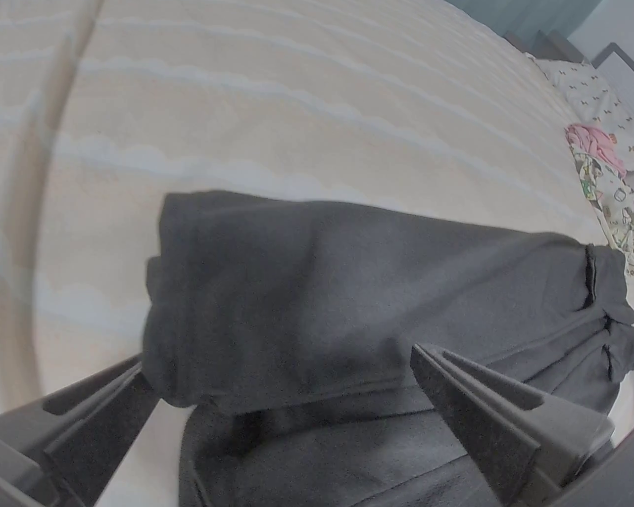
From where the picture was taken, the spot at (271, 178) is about 13.0 cm away.
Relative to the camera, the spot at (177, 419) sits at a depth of 8.2 cm.
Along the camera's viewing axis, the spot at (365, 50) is 22.2 cm out.
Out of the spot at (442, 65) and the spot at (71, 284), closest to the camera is the spot at (71, 284).
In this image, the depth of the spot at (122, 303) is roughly 8.7 cm.
